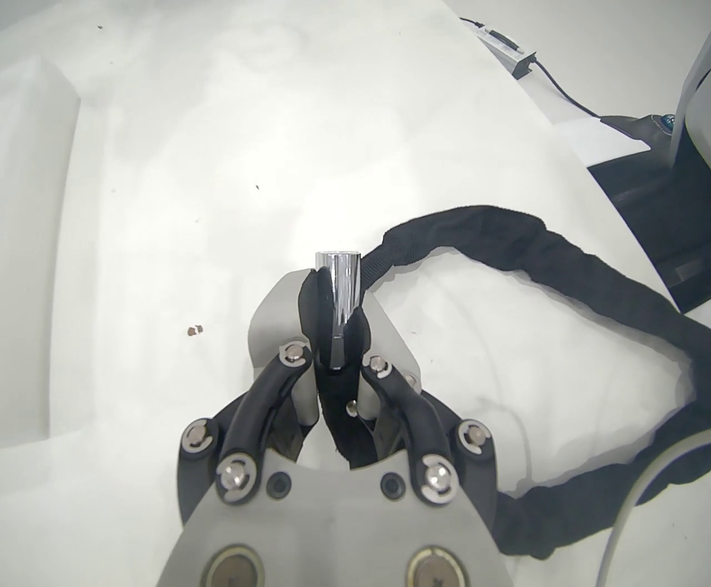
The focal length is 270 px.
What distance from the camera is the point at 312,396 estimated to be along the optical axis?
9.3 centimetres

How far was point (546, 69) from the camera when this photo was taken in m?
1.070

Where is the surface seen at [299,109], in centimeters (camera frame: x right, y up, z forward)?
(-3.3, 15.1, 20.8)

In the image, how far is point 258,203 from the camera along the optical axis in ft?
0.600

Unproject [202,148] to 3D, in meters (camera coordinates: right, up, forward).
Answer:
(-0.107, 0.116, 0.200)

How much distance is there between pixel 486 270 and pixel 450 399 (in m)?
0.080

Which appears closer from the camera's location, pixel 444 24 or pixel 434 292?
pixel 434 292

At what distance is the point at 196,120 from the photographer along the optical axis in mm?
209

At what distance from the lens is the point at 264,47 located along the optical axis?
0.234 meters

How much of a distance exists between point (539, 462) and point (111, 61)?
18.99 inches

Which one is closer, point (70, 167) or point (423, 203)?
point (423, 203)

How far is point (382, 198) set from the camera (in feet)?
0.591

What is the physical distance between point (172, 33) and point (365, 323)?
1.207ft

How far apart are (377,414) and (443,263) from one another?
110mm

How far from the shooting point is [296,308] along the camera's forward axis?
97mm

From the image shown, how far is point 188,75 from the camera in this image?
0.744ft

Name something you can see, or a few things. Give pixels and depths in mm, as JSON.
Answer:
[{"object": "sleeve", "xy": [555, 262], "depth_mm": 144}]

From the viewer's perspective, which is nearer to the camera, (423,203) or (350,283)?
(350,283)
